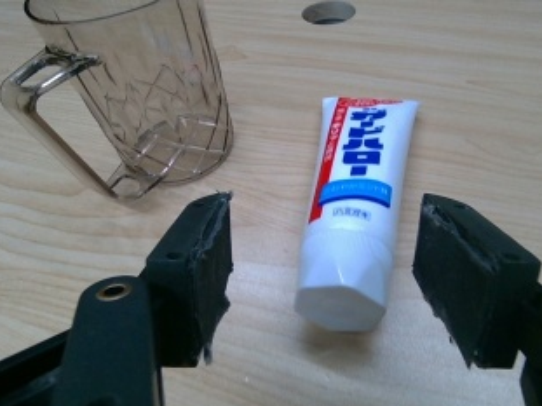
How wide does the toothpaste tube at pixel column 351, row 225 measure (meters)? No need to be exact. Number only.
0.04
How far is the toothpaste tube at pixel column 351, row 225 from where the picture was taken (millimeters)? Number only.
148
